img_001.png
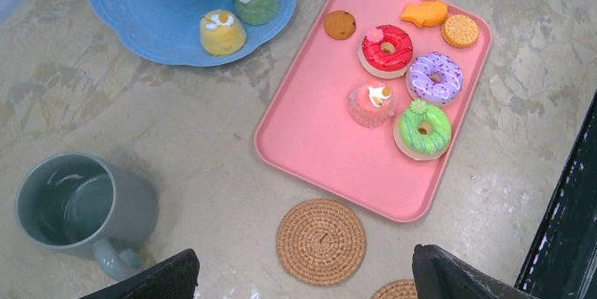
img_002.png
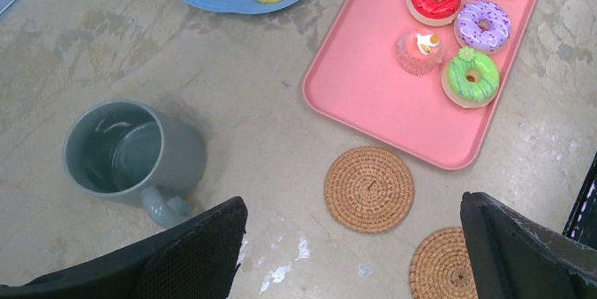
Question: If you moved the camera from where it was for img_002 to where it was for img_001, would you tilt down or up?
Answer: up

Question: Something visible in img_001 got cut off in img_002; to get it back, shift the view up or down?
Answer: up

